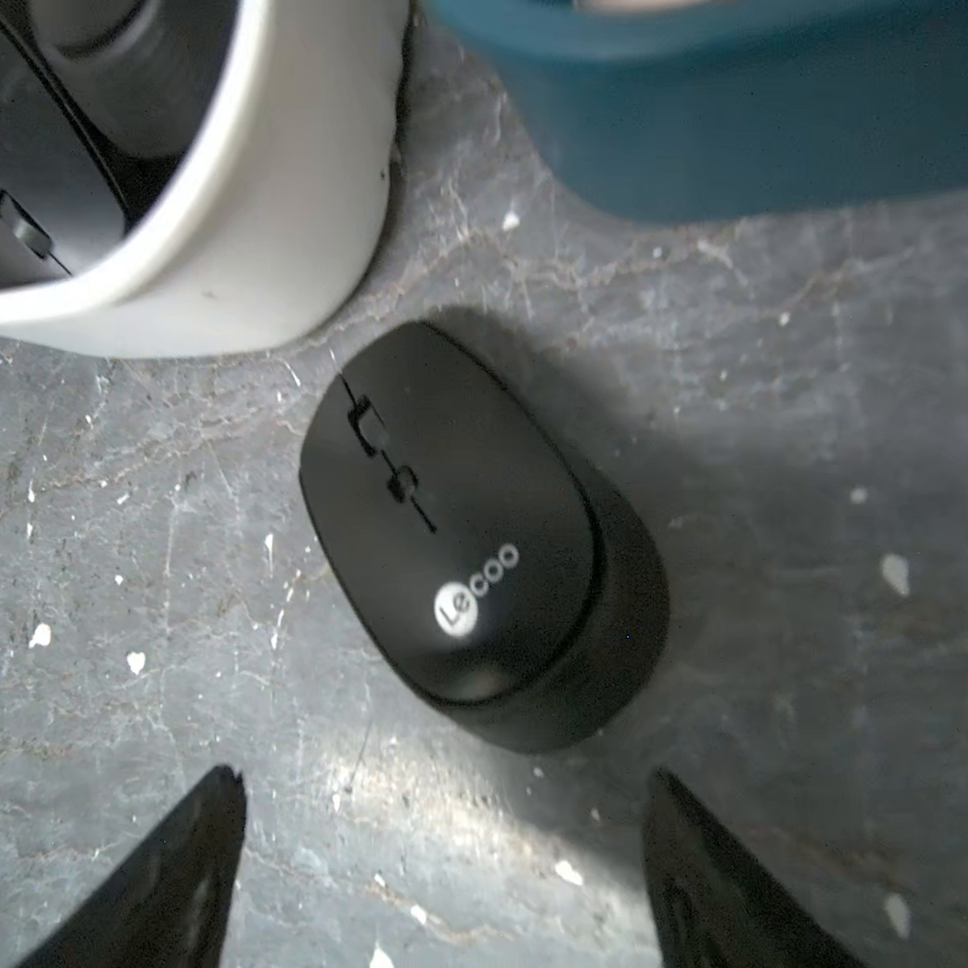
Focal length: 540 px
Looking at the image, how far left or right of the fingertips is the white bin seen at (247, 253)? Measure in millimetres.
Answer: left: 42 millimetres
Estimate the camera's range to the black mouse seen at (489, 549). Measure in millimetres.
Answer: 102 millimetres
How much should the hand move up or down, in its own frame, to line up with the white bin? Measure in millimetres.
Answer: up: 78 millimetres
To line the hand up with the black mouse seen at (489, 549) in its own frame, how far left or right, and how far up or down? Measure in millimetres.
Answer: right: 7 millimetres, up: 32 millimetres
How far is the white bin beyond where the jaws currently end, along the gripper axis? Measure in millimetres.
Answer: 58 millimetres
